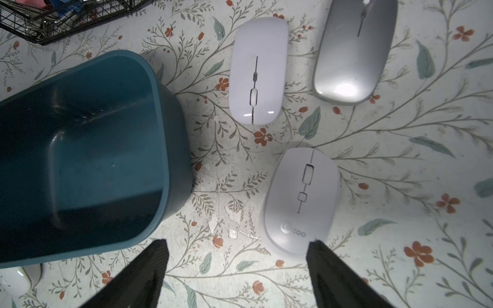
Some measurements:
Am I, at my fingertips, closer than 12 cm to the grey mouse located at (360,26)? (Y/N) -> N
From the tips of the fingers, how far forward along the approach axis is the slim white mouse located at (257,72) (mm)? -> approx. 125 mm
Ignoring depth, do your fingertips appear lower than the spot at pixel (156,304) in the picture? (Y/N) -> N
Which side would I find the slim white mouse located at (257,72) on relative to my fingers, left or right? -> right
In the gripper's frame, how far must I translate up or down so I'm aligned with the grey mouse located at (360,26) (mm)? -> up 112 mm
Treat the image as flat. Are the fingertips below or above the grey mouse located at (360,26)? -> below
